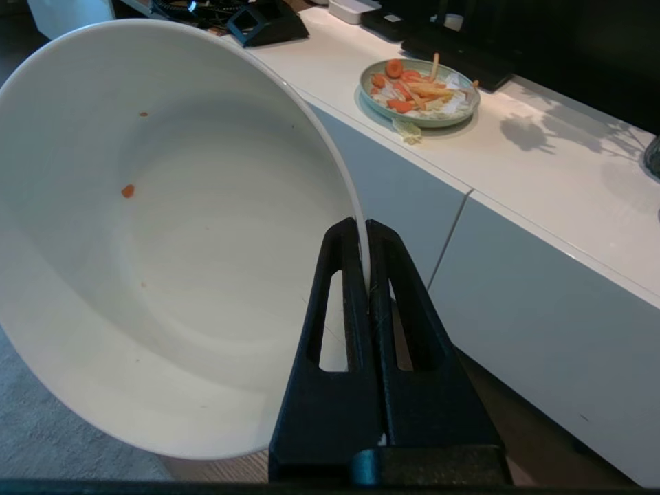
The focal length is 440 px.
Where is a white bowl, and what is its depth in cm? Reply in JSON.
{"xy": [148, 286], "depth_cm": 17.9}
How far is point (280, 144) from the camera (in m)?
0.155
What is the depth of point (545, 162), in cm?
65.4
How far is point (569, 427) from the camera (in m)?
0.682
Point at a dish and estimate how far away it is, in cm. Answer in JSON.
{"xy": [445, 112], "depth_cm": 68.5}
